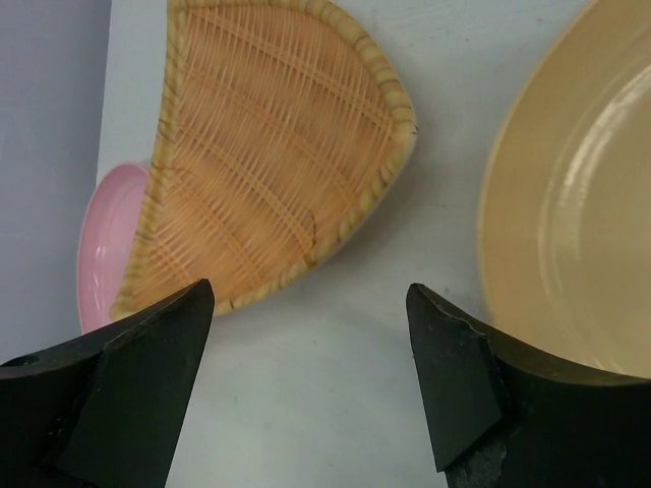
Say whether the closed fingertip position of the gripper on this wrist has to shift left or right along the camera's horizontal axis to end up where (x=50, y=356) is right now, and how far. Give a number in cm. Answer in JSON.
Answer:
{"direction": "left", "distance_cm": 5.0}

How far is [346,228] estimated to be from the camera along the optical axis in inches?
6.93

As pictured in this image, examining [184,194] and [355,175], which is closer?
[355,175]

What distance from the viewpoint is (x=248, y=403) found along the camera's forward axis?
0.271 meters

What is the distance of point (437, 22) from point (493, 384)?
0.180 m

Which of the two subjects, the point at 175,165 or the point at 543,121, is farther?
the point at 175,165

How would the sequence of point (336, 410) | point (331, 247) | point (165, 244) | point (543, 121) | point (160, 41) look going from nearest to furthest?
point (543, 121)
point (331, 247)
point (336, 410)
point (165, 244)
point (160, 41)

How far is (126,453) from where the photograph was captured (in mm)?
87

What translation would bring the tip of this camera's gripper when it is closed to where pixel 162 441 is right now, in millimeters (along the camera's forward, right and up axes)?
(-43, -38, -35)

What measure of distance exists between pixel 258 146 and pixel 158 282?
0.112 meters

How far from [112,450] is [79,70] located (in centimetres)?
52.3

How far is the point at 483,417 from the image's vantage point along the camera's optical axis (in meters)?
0.079

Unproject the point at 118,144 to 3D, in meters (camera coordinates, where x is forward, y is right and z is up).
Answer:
(0.418, -0.219, 0.111)

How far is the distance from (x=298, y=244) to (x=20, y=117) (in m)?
0.410

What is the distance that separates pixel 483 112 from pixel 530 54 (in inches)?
1.10

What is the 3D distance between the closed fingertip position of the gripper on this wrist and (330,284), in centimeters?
7.9

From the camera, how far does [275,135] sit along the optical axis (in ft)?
0.833

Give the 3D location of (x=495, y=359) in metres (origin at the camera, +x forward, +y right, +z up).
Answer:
(0.081, 0.035, -0.022)

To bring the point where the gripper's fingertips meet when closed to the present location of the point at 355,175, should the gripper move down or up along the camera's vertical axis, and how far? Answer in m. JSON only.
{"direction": "up", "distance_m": 0.052}

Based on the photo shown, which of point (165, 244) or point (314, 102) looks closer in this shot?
point (314, 102)

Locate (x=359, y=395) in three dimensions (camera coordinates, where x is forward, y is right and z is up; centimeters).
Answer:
(21.3, 1.8, -7.8)

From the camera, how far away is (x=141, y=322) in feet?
0.335

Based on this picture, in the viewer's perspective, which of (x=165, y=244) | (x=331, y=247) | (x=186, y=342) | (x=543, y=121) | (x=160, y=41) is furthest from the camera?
(x=160, y=41)

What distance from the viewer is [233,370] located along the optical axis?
28.2cm

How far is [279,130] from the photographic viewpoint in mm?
251

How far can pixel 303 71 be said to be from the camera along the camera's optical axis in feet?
0.753

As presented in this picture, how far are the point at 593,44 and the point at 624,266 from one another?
7.7 cm
